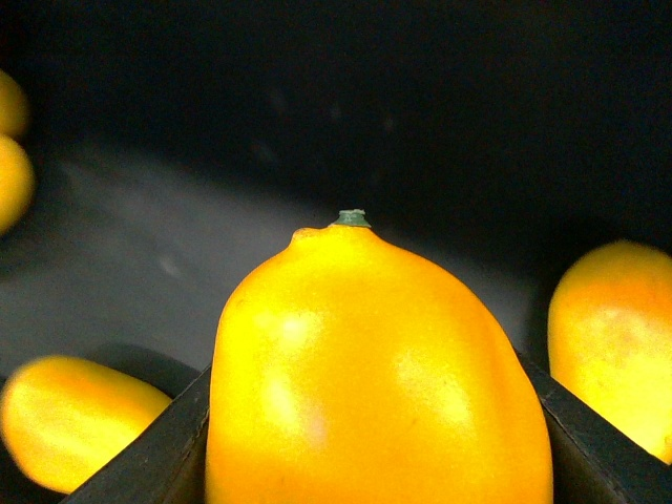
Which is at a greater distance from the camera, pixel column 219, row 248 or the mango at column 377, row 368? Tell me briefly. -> Pixel column 219, row 248 sits farther back.
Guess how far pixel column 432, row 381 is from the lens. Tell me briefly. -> About 63 millimeters from the camera.
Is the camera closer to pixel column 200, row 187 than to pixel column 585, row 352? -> no
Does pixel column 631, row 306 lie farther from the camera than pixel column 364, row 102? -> no
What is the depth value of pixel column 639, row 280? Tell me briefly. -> 185 millimeters, roughly.
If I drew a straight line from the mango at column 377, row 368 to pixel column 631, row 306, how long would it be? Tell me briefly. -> The distance is about 170 millimeters.
